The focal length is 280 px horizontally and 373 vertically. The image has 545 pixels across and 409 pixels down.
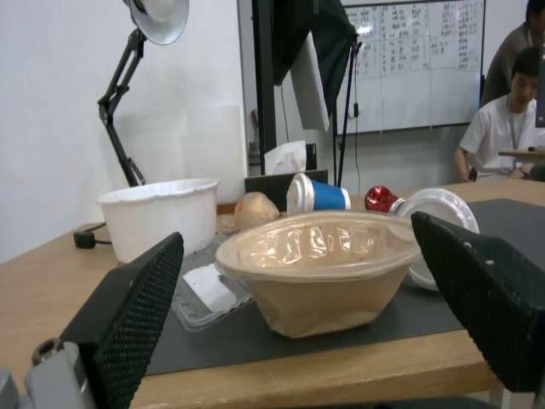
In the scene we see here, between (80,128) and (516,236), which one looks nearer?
(516,236)

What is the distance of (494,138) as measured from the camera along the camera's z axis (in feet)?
5.92

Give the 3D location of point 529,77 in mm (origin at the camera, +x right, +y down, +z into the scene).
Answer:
(1475, -576, 1592)

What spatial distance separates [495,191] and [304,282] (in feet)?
2.59

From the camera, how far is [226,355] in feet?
0.81

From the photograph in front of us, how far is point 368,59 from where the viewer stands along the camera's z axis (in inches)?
99.84

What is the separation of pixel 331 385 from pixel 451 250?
148 mm

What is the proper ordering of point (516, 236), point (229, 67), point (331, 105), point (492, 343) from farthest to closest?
point (331, 105)
point (229, 67)
point (516, 236)
point (492, 343)

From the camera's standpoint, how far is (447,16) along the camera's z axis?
8.311ft

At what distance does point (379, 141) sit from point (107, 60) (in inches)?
108.68

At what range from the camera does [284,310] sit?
232 millimetres

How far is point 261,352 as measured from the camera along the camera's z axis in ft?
0.81

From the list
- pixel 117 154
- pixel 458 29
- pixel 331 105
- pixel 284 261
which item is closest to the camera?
pixel 284 261

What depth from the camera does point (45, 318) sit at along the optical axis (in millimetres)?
334

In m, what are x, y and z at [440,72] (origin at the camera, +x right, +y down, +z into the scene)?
(1.563, -0.970, 2.595)

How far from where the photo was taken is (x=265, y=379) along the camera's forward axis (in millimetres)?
220

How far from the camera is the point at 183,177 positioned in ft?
2.70

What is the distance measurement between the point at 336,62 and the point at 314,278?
1.36 m

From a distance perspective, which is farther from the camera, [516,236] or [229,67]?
[229,67]

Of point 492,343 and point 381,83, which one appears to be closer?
point 492,343

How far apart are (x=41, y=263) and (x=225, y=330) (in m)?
0.48

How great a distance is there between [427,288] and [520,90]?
1.95 metres

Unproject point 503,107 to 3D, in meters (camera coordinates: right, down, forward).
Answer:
(1.475, -0.499, 1.774)
